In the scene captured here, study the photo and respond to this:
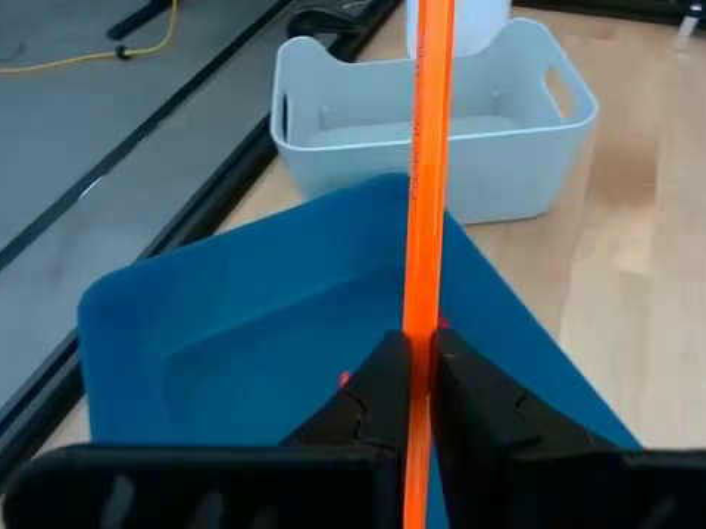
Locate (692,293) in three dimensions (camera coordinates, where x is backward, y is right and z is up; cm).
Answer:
(-27.9, 20.7, -1.8)

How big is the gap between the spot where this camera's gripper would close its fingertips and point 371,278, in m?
0.196

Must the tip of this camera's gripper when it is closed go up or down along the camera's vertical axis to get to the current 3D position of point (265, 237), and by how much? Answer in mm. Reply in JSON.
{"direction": "up", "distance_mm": 35}

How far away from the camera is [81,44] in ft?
8.016

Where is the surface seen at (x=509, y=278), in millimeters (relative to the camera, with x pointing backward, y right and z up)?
(-297, 99, -9)

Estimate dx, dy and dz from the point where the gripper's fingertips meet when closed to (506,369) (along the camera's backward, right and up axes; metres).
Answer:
(-0.125, 0.061, -0.032)

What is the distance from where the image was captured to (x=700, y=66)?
17.03 inches

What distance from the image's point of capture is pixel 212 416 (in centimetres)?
25.1

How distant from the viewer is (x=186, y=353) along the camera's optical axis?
27.7 cm

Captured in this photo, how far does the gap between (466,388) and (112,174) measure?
1.932m

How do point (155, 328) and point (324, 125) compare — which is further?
point (324, 125)

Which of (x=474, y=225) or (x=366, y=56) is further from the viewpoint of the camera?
(x=366, y=56)

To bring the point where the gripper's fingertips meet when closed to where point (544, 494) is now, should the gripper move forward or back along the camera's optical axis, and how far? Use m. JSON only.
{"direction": "back", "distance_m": 0.062}

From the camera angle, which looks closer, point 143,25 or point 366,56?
point 366,56

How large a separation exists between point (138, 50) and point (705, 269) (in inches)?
103.36

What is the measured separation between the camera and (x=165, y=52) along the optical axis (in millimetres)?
2337

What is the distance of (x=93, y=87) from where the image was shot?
2176 mm

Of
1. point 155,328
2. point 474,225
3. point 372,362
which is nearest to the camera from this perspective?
point 372,362

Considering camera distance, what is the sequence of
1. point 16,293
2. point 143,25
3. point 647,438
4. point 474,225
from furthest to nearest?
point 143,25 > point 16,293 > point 474,225 > point 647,438

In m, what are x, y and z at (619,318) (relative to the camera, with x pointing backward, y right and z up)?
(-0.273, 0.158, -0.032)

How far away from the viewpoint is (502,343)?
0.757 feet

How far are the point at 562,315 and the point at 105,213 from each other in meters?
1.655

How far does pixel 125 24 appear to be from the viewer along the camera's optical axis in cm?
252.5

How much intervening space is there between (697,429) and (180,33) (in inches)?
108.54

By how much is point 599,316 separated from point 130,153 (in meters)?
1.891

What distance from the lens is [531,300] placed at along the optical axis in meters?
0.285

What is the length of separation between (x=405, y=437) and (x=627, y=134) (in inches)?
16.03
